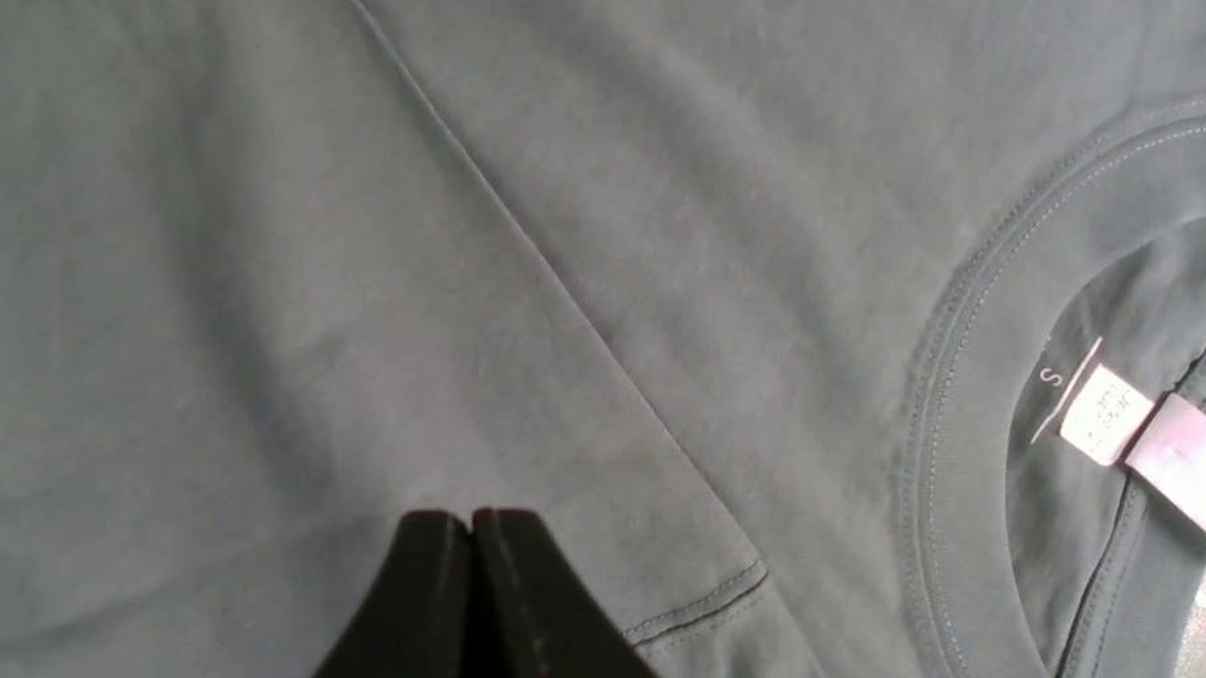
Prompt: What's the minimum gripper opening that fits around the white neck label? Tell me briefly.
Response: About 1.8 cm across.

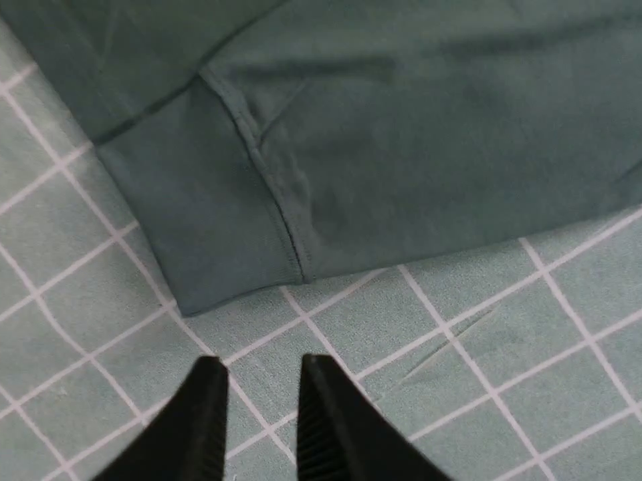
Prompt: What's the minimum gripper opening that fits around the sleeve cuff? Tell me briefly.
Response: About 5.3 cm across.

